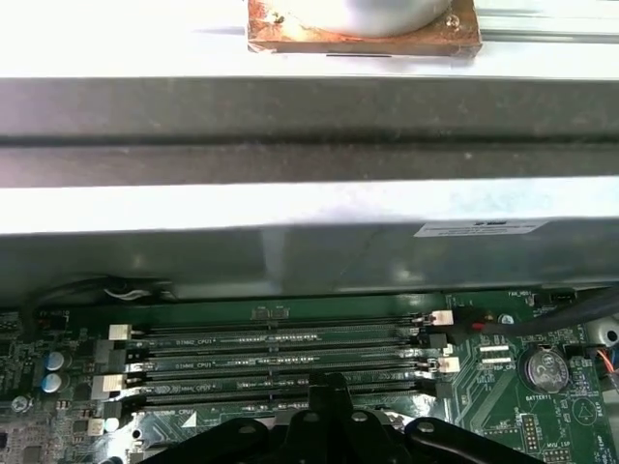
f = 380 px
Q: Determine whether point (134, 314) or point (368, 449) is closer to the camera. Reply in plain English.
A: The nearer to the camera, of point (134, 314) and point (368, 449), is point (368, 449).
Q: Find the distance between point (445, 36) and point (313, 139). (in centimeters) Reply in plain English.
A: Point (445, 36) and point (313, 139) are 25.4 cm apart.
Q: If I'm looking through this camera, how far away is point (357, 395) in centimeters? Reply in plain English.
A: Along the camera's viewing axis, point (357, 395) is 17.5 cm out.
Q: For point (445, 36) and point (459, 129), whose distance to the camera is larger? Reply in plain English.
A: As for point (445, 36) and point (459, 129), the farther away is point (445, 36).
